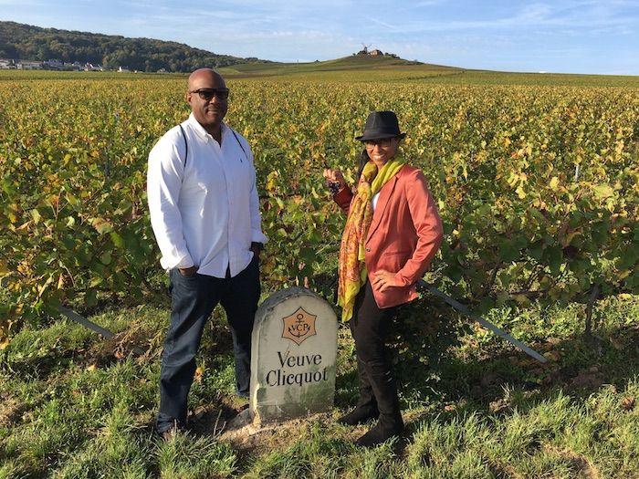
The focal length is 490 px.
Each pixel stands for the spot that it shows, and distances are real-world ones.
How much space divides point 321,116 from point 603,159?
8641 mm

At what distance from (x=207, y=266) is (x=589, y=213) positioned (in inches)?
89.2

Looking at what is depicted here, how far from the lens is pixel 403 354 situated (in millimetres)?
3135

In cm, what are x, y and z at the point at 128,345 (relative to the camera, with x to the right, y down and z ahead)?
(-150, 83, 381)

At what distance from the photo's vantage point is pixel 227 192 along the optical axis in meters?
2.54

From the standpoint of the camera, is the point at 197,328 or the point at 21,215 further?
the point at 21,215

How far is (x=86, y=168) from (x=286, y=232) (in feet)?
8.65

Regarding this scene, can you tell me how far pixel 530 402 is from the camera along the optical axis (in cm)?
305

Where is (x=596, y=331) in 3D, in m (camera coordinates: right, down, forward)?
(2.21, 0.74, 3.88)

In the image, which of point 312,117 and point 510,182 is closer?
point 510,182

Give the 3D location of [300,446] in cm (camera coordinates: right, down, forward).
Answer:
(-10, 115, 269)

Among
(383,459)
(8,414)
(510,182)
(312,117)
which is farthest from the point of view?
(312,117)

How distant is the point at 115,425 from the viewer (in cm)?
283

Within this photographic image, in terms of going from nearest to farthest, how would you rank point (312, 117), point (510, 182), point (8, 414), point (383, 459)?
point (383, 459)
point (8, 414)
point (510, 182)
point (312, 117)

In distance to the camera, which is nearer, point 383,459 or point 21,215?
point 383,459

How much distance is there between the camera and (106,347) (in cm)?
380

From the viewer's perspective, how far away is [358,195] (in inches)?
99.7

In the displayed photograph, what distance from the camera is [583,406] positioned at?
2.99 m

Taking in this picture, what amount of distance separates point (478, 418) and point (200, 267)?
1.90m

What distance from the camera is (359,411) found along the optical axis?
296 centimetres

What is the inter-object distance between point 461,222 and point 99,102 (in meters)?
18.8

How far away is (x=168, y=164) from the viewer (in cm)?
233

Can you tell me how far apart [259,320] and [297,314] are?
22cm
